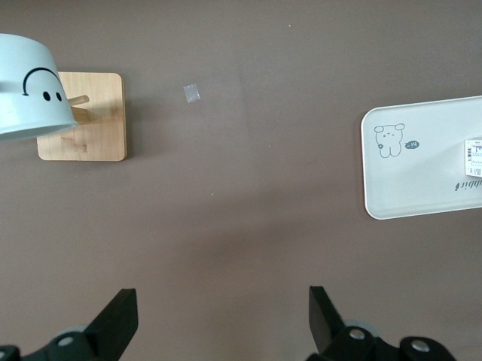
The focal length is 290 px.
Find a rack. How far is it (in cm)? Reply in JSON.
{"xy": [94, 128], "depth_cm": 54.3}
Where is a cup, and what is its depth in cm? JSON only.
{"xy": [26, 87], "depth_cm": 27.3}
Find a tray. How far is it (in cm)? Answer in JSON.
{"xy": [414, 173], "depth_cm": 57.4}
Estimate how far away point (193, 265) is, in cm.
59.7
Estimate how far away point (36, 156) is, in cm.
55.6
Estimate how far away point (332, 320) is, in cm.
11.5
